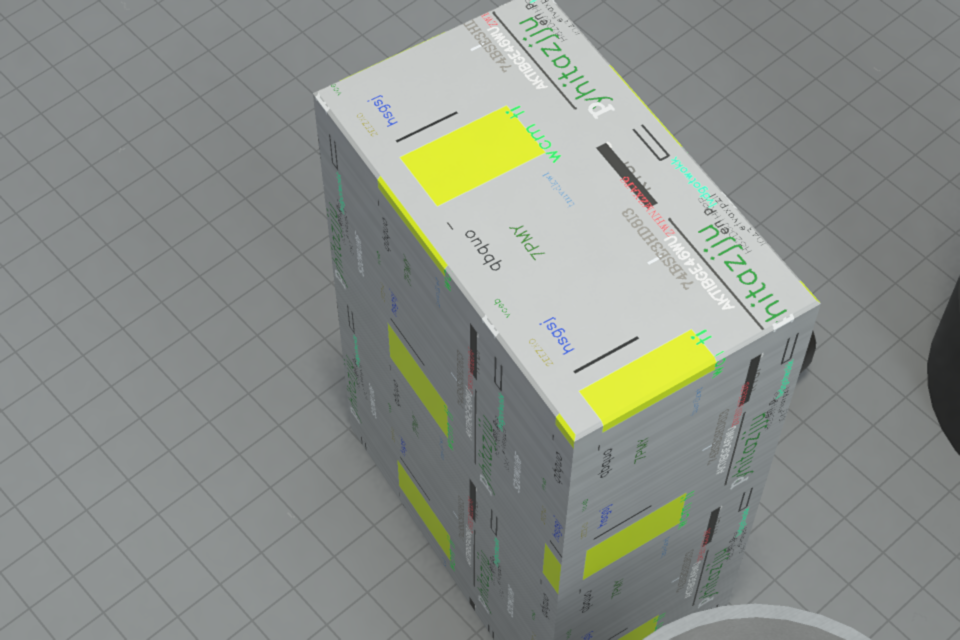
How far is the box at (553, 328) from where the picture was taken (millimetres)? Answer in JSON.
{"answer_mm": 347}
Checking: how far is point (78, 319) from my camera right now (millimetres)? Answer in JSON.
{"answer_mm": 526}
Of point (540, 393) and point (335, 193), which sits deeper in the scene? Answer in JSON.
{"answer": "point (335, 193)"}
